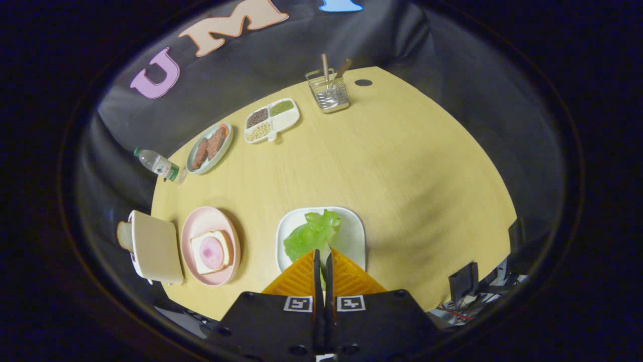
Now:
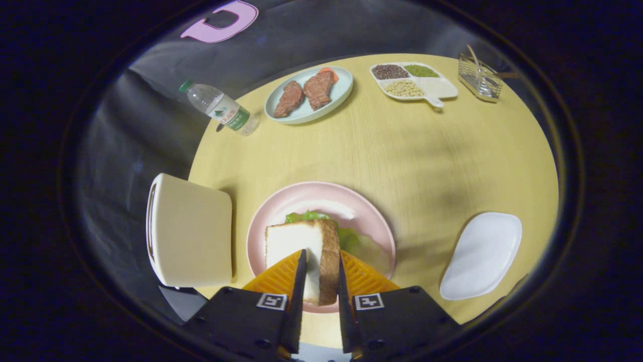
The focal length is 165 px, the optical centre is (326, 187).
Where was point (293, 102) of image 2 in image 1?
[201, 157]
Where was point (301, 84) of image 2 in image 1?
[207, 141]
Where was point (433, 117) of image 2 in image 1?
[274, 149]
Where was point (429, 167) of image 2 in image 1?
[262, 187]
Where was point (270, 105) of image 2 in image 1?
[189, 161]
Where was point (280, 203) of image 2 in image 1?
[193, 223]
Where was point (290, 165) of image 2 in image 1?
[199, 201]
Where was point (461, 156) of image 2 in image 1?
[287, 172]
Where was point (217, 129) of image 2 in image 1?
[164, 180]
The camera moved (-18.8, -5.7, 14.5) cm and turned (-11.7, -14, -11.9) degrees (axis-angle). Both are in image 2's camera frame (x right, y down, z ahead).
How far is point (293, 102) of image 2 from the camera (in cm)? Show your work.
Same point in image 1: (201, 157)
Lens distortion: too large to triangulate
Estimated depth ≈ 31.1 cm
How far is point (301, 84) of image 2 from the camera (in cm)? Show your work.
Same point in image 1: (207, 141)
Lens distortion: too large to triangulate
Estimated depth ≈ 34.7 cm
